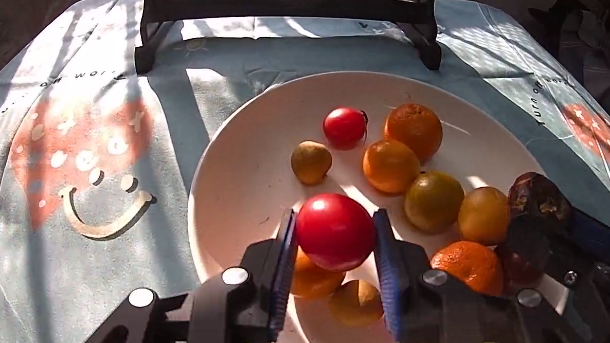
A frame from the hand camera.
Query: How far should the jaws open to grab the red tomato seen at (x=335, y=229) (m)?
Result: 0.030 m or so.
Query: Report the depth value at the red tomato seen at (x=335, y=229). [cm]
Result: The red tomato seen at (x=335, y=229) sits about 10.4 cm away.
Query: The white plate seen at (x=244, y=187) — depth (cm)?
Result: That's 19.6 cm.
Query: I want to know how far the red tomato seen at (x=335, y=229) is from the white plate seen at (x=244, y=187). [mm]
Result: Straight line: 108 mm.
